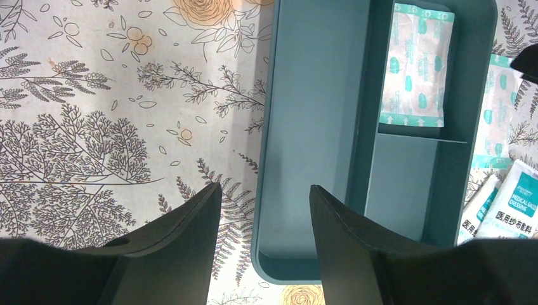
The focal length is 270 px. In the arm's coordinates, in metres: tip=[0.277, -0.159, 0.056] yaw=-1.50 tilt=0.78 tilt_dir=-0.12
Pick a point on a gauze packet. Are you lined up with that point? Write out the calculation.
Gauze packet: pixel (490, 154)
Where the gripper would land if lowered straight down: (256, 176)
Offset right in the image: about 0.203 m
Offset up in the image: about 0.012 m
Image right, in the arm's axes = (cos(yaw), sin(yaw)) = (cos(-1.50), sin(-1.50)) = (0.071, -0.997)
Image up, in the arm's axes = (-sin(yaw), cos(yaw)) = (0.997, 0.071)
Move = offset right * image right + offset up * image up = 0.203 * (0.071, -0.997) + 0.012 * (0.997, 0.071) = (0.026, -0.202) m
Goal = tip + move = (0.277, -0.159) + (0.026, -0.202) = (0.303, -0.361) m
Distance to move = sqrt(0.026^2 + (-0.202)^2) = 0.204 m
Lined up (within 0.02 m)? 0.204 >= 0.02, so no
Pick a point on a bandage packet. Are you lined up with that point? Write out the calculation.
Bandage packet: pixel (420, 32)
Where the gripper would land if lowered straight down: (256, 176)
Offset right in the image: about 0.127 m
Offset up in the image: about 0.106 m
Image right, in the arm's axes = (cos(yaw), sin(yaw)) = (cos(-1.50), sin(-1.50)) = (0.071, -0.997)
Image up, in the arm's axes = (-sin(yaw), cos(yaw)) = (0.997, 0.071)
Move = offset right * image right + offset up * image up = 0.127 * (0.071, -0.997) + 0.106 * (0.997, 0.071) = (0.115, -0.119) m
Goal = tip + move = (0.277, -0.159) + (0.115, -0.119) = (0.392, -0.278) m
Distance to move = sqrt(0.115^2 + (-0.119)^2) = 0.165 m
Lined up (within 0.02 m)? 0.165 >= 0.02, so no
